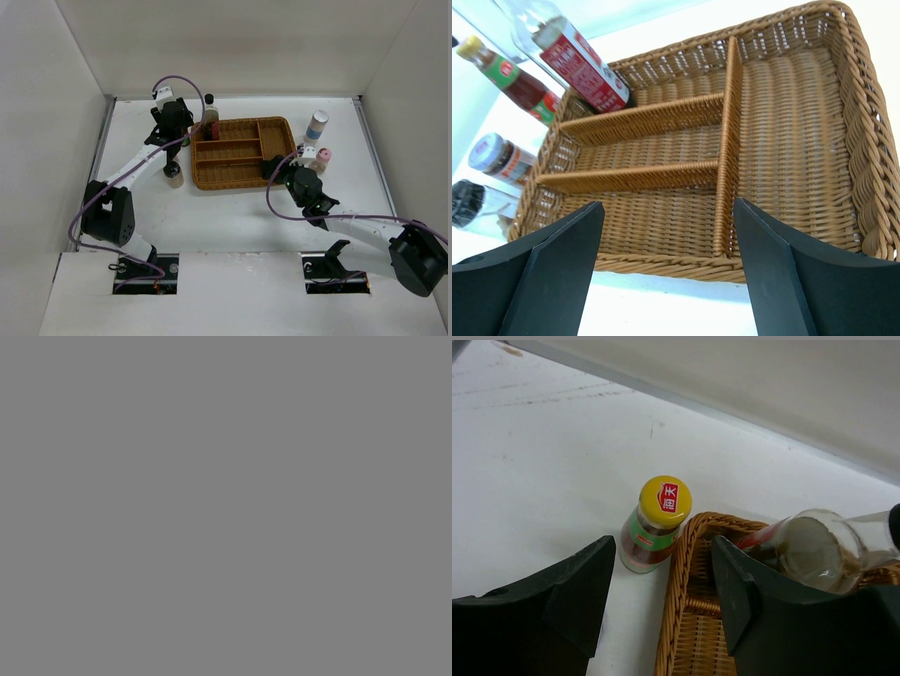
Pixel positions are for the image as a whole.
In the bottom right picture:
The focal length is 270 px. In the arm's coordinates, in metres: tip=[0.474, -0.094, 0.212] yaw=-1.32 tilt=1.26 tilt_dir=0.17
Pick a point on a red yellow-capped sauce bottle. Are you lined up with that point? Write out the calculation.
Red yellow-capped sauce bottle: pixel (655, 526)
Going straight down, the gripper lands at: (629, 583)
Error right in the image ~ -0.001 m
Error up in the image ~ 0.015 m
Image right, in the arm's axes = (cos(yaw), sin(yaw)) = (cos(-1.32), sin(-1.32)) = (0.248, -0.969)
Image up, in the arm's axes = (-sin(yaw), cos(yaw)) = (0.969, 0.248)
Move = error right * image right + error up * image up = -0.001 * (0.248, -0.969) + 0.015 * (0.969, 0.248) = (0.014, 0.005) m
Goal = tip + move = (0.474, -0.094) + (0.014, 0.005) = (0.488, -0.089) m
Distance to move = sqrt(0.014**2 + 0.005**2) = 0.015 m
Lined up (within 0.02 m)? 0.015 < 0.02, so yes
